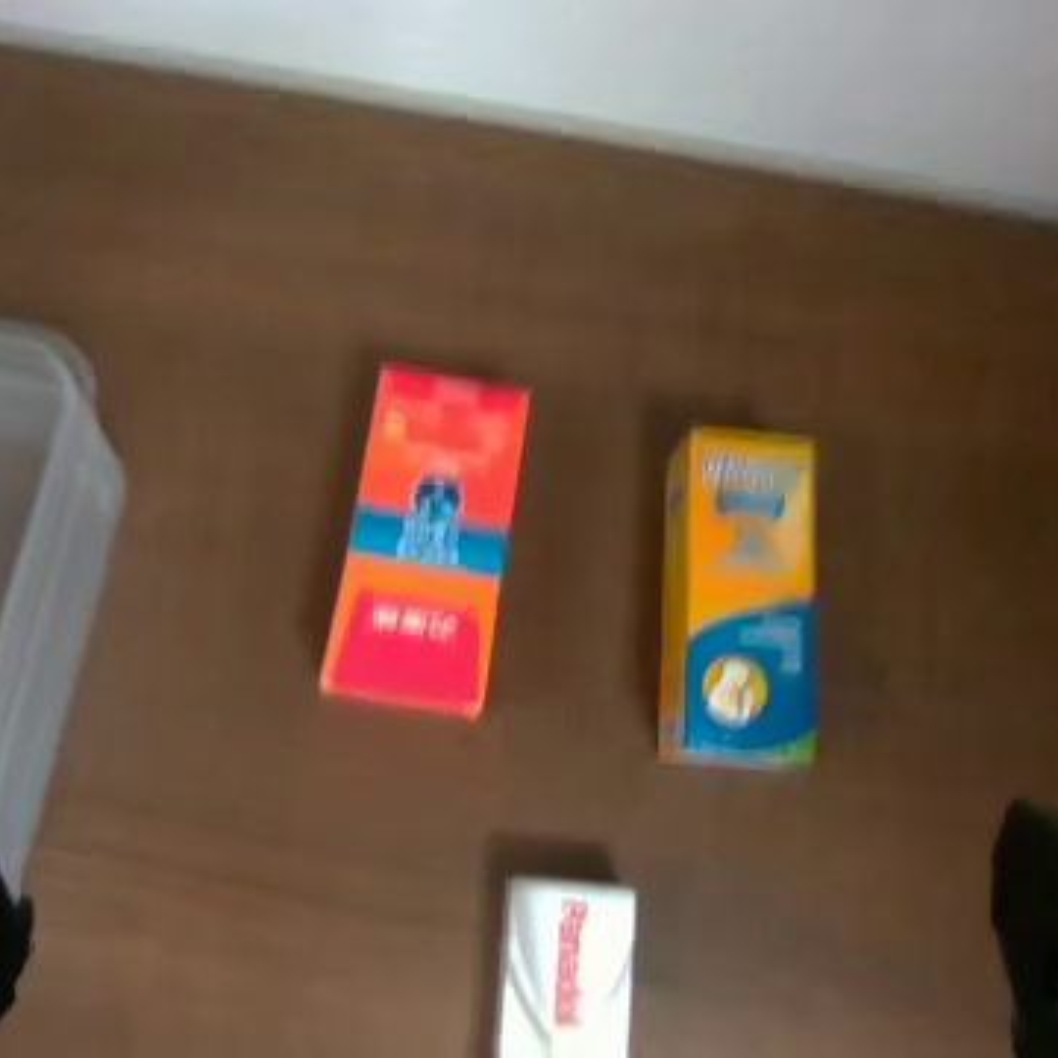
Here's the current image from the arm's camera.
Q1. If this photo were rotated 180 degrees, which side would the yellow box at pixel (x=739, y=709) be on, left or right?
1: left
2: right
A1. 1

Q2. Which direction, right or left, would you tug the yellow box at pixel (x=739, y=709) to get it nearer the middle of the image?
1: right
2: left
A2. 2

